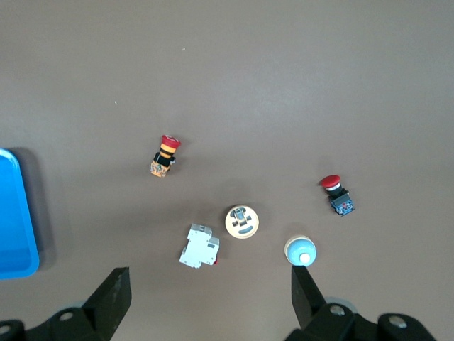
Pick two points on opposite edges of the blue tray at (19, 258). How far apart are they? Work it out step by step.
True size ≈ 22.6 cm
Edges: (19, 167), (19, 277)
Apparent size = 277 − 167 = 110 px
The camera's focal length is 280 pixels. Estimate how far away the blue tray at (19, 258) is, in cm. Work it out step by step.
Distance from the camera = focal length × true size ÷ apparent size = 280 × 22.6 ÷ 110 = 57.5 cm
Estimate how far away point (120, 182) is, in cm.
55.9
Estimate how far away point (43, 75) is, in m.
0.522
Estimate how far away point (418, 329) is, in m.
0.092
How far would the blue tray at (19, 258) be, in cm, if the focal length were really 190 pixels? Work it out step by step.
Distance from the camera = focal length × true size ÷ apparent size = 190 × 22.6 ÷ 110 = 39.0 cm
